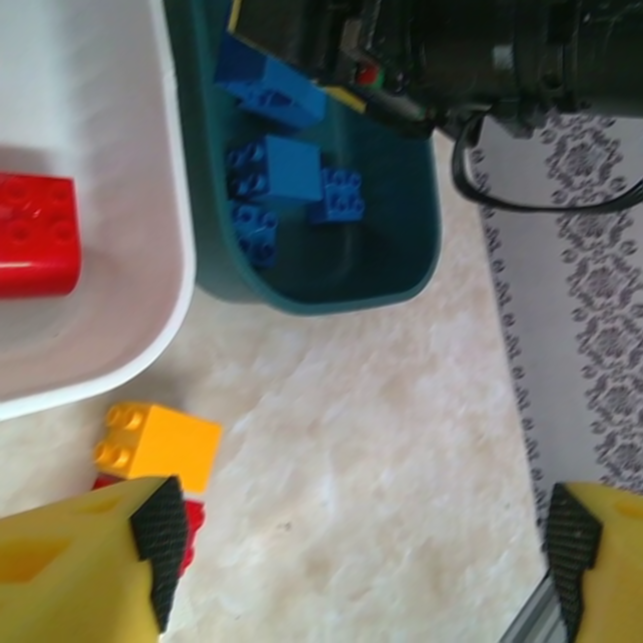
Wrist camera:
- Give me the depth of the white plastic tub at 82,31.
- 250 millimetres
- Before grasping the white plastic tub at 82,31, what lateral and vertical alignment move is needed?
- left 125 millimetres, up 68 millimetres
